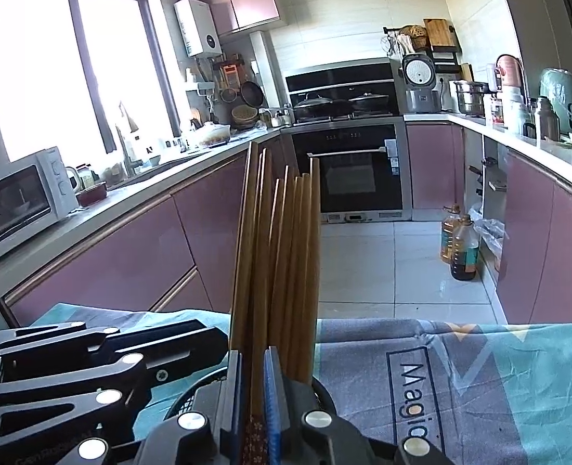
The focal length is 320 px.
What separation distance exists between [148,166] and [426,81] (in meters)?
2.074

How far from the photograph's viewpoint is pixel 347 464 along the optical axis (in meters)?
0.057

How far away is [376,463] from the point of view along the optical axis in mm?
61

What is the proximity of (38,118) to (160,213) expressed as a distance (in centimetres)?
92.1

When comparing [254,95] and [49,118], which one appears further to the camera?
[254,95]

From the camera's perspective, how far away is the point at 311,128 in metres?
2.248

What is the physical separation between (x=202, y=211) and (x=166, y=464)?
1.326 m

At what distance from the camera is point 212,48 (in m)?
2.256

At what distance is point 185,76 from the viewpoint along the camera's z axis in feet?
6.991

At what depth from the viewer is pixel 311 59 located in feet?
8.196

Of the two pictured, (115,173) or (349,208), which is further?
(349,208)

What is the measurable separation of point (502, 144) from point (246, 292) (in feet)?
4.495

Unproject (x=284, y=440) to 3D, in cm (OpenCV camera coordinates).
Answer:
(0.1, 5.2, 6.8)

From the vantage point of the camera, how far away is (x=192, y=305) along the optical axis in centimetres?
118.1

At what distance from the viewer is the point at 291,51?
98.76 inches

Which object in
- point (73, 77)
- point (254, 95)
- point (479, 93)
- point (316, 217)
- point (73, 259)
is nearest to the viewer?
point (316, 217)

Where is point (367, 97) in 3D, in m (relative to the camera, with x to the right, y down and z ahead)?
(0.621, -1.019, 2.199)

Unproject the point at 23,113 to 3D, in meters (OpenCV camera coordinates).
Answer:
(-1.192, -0.632, 1.056)

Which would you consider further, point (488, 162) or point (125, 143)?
point (125, 143)

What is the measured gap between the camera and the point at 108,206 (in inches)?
33.46

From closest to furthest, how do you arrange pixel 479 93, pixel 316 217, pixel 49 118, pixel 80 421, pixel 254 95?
pixel 80 421
pixel 316 217
pixel 49 118
pixel 479 93
pixel 254 95

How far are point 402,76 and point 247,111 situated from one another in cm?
134.0

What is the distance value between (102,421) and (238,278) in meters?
0.106
